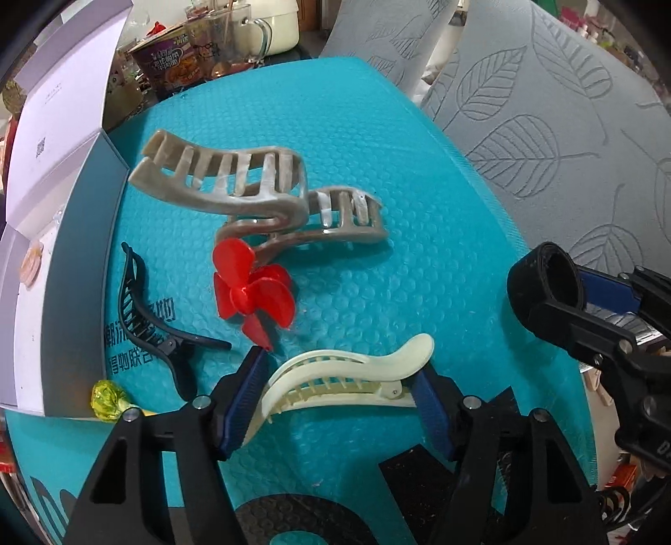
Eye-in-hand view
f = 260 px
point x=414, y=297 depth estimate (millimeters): 133
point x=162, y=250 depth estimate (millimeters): 141
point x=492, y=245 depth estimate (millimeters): 141
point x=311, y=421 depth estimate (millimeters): 111
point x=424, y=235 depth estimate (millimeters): 144
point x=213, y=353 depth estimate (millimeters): 121
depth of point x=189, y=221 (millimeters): 148
